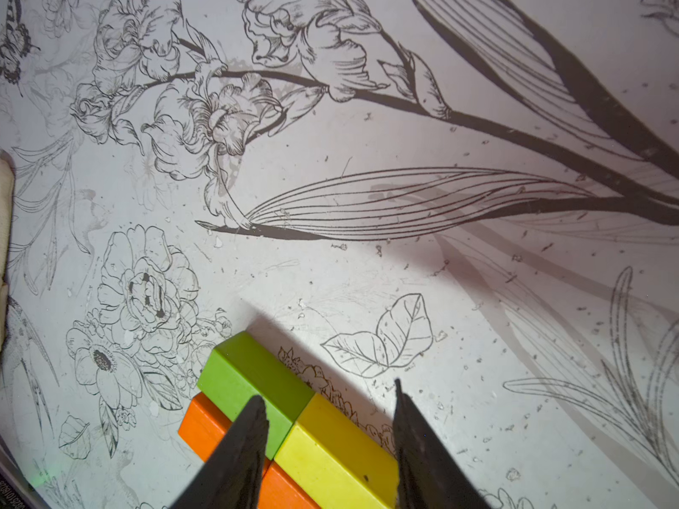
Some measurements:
**Question:** Which is nearer to the camera, would you say: the point at column 515, row 253 or the point at column 125, row 59?
**Answer:** point at column 515, row 253

**Question:** For my depth test, please say which of the point at column 456, row 68 and the point at column 111, row 156 is the farther object.
**Answer:** point at column 111, row 156

**Question:** In three-dimensional space, how far apart are the point at column 343, row 430 and the point at column 426, row 105? Report lengths in centimetres. Leave out the unit.
**Answer:** 16.9

**Question:** What's farther from the viewpoint: the point at column 343, row 430 or the point at column 478, row 22?
**Answer:** point at column 343, row 430

**Question:** From the camera, how far is the point at column 426, row 105? Report lengths in centimetres. Leave out the unit.
**Answer:** 14.7

**Question:** The point at column 456, row 68 is how far from the point at column 478, row 22? Report lengths in centimetres. Leave out the unit.
**Answer:** 2.0

